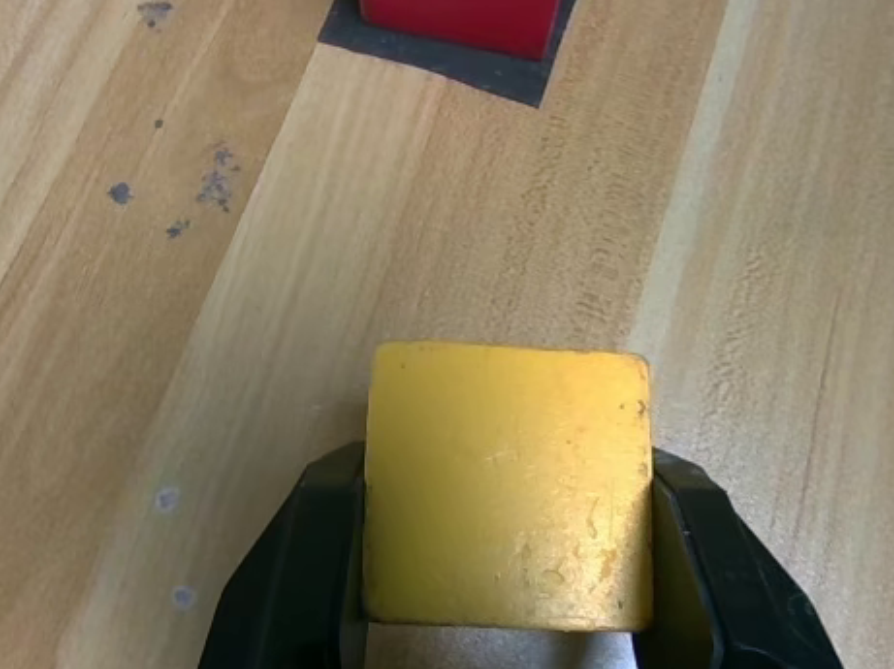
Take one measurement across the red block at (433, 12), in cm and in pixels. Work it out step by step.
Physical size ≈ 4.0 cm
Edges: (363, 12), (555, 12)
Size in pixels = 555 − 363 = 192 px
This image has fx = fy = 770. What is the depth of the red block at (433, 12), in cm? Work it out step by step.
Depth = focal length × physical size ÷ size in pixels = 770 × 4.0 ÷ 192 = 16.0 cm
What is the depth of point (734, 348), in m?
0.146
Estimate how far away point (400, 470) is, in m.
0.098
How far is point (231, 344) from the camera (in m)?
0.144
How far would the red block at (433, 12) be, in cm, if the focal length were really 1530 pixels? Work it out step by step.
Depth = focal length × physical size ÷ size in pixels = 1530 × 4.0 ÷ 192 = 31.9 cm
